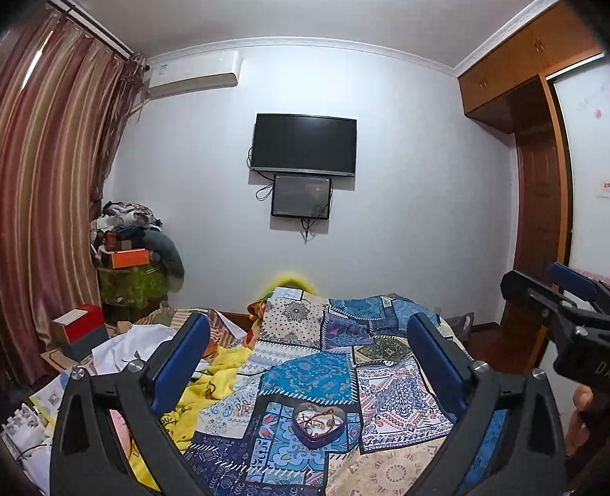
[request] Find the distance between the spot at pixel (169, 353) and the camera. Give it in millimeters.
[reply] It's roughly 83 mm from the lens.
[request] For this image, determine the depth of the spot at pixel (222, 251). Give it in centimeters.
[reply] The spot at pixel (222, 251) sits about 171.9 cm away.
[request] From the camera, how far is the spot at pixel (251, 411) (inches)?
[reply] It's roughly 16.0 in from the lens.
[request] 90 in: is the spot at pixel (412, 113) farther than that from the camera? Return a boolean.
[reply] false
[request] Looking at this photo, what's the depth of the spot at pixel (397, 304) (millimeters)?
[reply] About 1041 mm from the camera.
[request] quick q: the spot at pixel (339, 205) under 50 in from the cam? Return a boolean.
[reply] false
